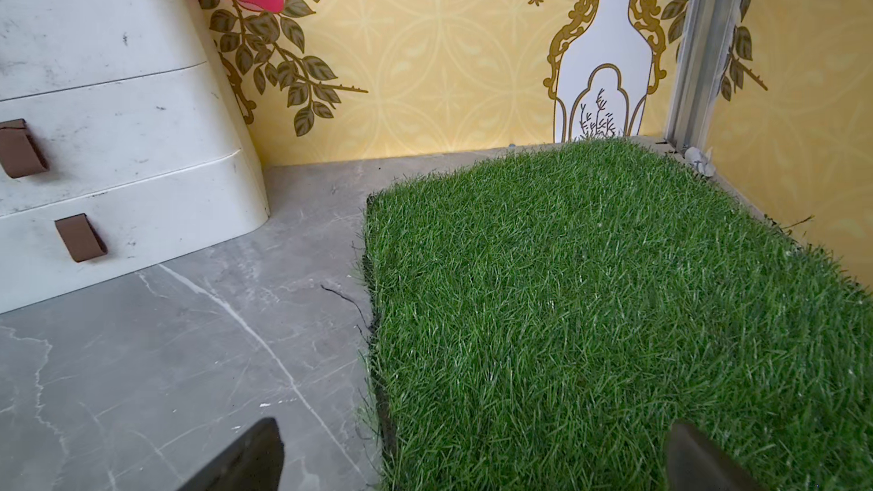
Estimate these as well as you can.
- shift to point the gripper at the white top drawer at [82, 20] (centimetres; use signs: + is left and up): [28.8, 8.0]
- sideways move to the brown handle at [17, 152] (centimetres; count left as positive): 34.2
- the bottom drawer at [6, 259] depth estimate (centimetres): 32.1
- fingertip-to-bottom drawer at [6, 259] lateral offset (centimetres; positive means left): 38.3
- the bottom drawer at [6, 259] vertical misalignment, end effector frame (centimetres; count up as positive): -8.5
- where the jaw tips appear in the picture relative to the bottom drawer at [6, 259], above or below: below
